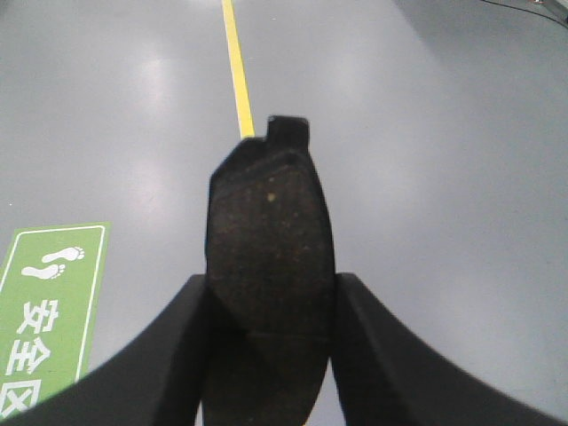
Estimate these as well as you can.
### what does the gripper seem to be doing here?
holding a dark object above the floor

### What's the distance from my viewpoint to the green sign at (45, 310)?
1.10 meters

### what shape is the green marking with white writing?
roughly a rectangle

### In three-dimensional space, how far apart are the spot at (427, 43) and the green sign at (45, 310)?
2.04 meters

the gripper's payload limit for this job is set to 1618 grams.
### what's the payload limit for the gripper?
the payload limit is 1618 grams.

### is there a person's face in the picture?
no, there isn't

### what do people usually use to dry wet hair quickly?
a hair dryer

